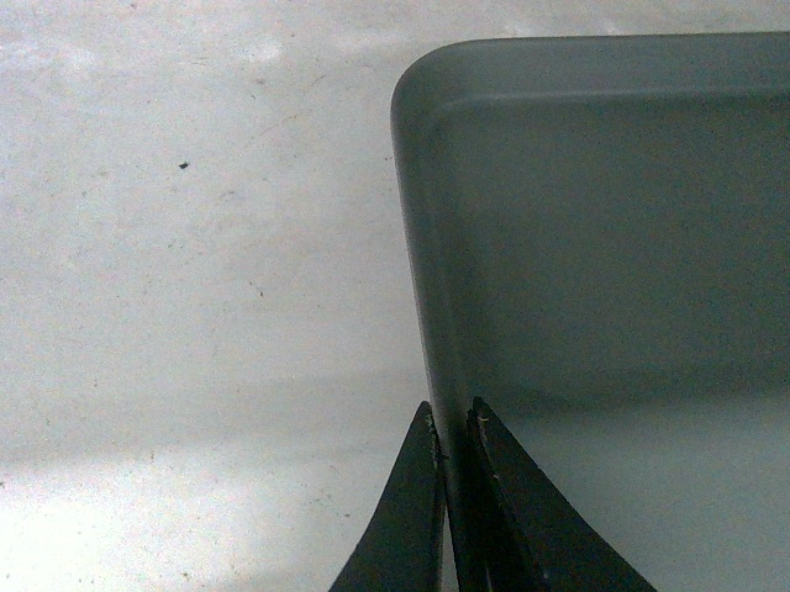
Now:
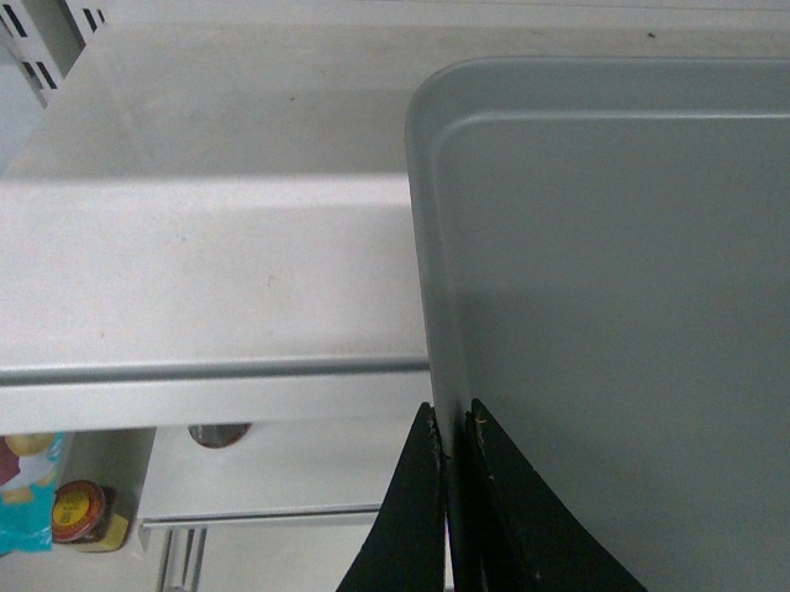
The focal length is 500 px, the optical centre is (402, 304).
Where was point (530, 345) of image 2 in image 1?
moved
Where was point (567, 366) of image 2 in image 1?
moved
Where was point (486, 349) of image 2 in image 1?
moved
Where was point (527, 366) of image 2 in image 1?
moved
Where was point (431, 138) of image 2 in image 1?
moved
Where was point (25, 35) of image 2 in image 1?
out of view
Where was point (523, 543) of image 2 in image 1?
on the gripper
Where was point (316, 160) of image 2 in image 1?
[283, 366]
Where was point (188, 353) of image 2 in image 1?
out of view
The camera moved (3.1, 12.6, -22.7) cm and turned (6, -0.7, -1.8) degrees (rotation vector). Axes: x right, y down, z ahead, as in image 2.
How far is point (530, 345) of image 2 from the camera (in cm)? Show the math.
Match in image 1: it moved, so can't triangulate
Depth ≈ 11.4 cm
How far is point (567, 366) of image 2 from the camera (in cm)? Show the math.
Match in image 1: it moved, so can't triangulate
Depth ≈ 11.2 cm
